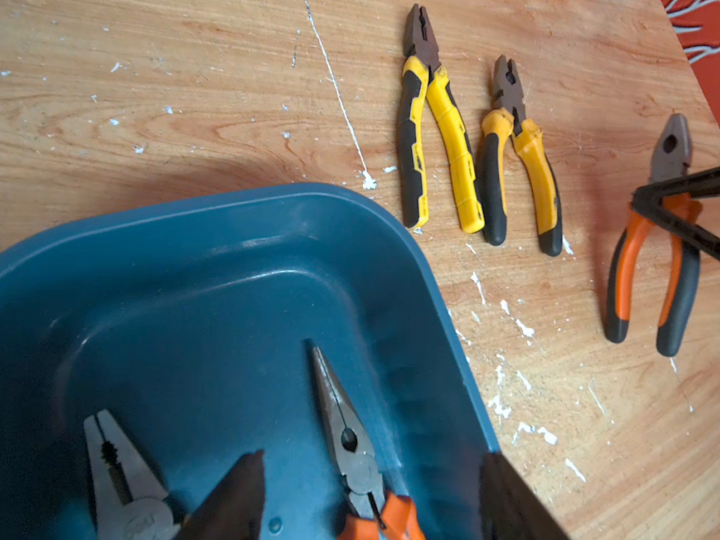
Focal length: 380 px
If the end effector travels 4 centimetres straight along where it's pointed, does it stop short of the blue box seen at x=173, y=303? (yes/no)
yes
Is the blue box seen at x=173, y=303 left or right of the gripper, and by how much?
left: 9.0 centimetres
